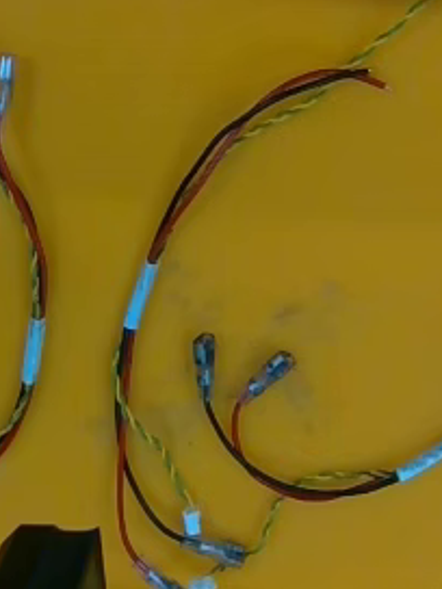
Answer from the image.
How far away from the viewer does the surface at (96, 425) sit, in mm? It's about 298 mm away.
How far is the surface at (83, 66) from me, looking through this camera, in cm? The depth is 24.3 cm.
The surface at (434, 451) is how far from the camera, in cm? Its depth is about 29.3 cm.
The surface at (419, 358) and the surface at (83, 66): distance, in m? I'd say 0.140 m.
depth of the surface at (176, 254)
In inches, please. Estimated at 10.6 in.
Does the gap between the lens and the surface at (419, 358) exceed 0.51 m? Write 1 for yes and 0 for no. 0
